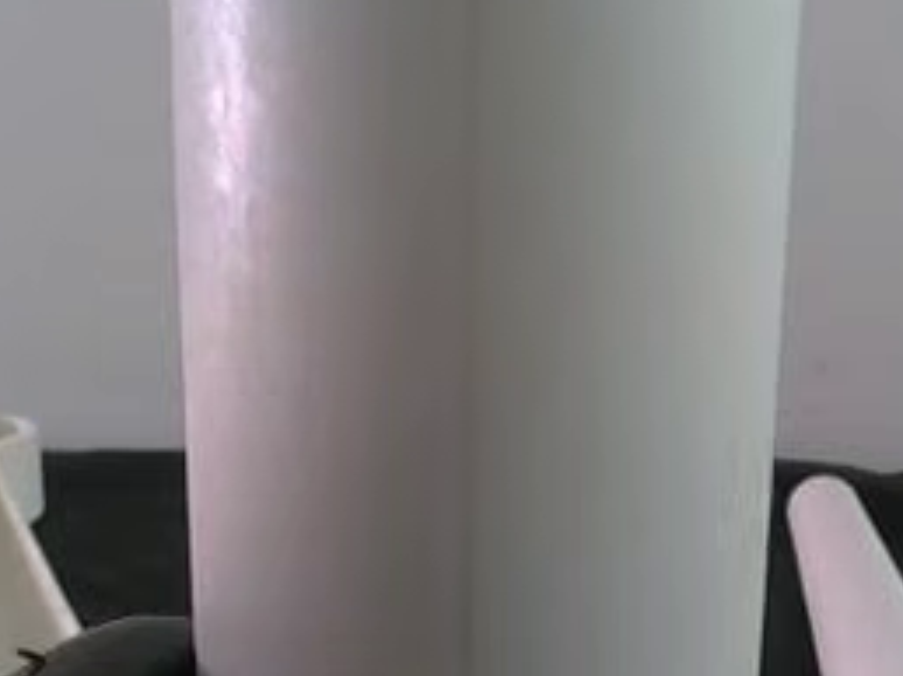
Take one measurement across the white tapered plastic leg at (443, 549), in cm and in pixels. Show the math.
Physical span ~ 3.4 cm
Edges: (194, 549), (761, 549)
Span in the image = 761 - 194 = 567 px
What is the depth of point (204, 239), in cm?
8.0
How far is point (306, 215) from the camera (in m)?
0.07
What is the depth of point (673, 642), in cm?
8.2
